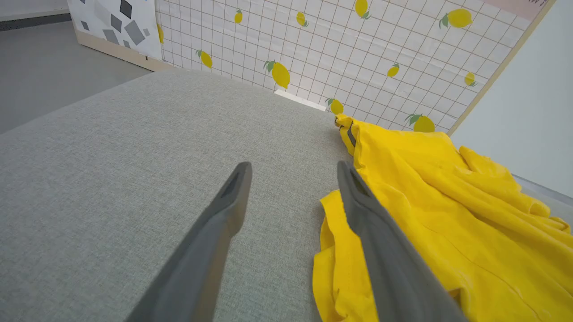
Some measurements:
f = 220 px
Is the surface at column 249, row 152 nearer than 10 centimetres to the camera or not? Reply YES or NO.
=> NO
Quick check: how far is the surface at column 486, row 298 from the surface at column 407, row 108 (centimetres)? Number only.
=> 76.7
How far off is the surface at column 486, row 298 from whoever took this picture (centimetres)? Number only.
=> 14.6
